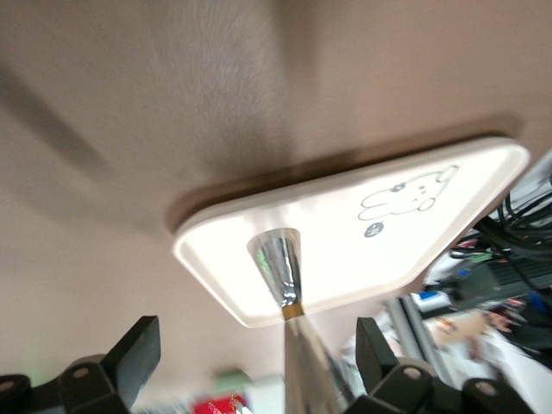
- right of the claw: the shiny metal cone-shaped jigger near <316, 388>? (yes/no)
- Yes
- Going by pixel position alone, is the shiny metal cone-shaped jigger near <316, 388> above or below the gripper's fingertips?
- Below
